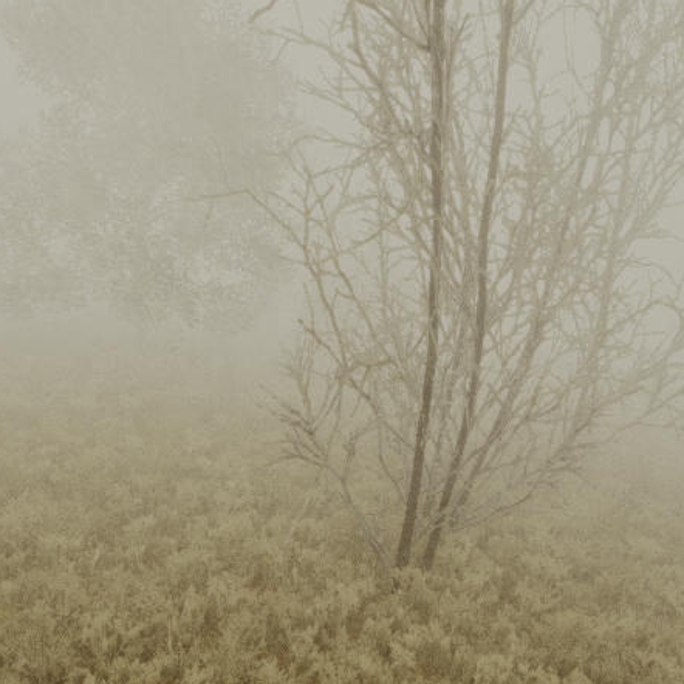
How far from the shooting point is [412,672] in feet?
16.7

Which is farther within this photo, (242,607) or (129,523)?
(129,523)

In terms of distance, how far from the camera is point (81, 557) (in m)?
5.66

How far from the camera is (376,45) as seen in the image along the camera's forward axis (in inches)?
239

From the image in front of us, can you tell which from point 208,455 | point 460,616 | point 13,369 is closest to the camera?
point 460,616

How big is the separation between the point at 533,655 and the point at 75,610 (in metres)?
5.02

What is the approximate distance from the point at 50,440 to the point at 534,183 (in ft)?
29.8

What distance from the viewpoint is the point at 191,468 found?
917 cm

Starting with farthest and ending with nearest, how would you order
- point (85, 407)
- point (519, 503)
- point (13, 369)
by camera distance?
point (13, 369) > point (85, 407) > point (519, 503)

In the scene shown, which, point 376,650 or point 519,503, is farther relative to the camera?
point 519,503

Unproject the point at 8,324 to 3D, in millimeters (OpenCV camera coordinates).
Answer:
(-14264, -669, 20560)

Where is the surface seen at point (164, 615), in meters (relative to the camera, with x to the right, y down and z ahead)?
(-1.76, 2.73, 4.57)

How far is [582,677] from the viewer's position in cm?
496

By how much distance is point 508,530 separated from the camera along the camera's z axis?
27.8 feet

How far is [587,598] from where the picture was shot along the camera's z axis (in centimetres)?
655

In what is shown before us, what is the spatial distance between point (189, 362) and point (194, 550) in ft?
39.9

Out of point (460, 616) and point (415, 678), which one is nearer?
point (415, 678)

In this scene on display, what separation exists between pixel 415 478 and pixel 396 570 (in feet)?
4.05

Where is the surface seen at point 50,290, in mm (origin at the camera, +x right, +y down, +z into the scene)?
(-10096, -1704, 16828)

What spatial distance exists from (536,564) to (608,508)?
367 centimetres

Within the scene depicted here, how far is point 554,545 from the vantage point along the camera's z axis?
25.2 feet

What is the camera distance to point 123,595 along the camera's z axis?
4.74 metres

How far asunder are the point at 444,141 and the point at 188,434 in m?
8.08
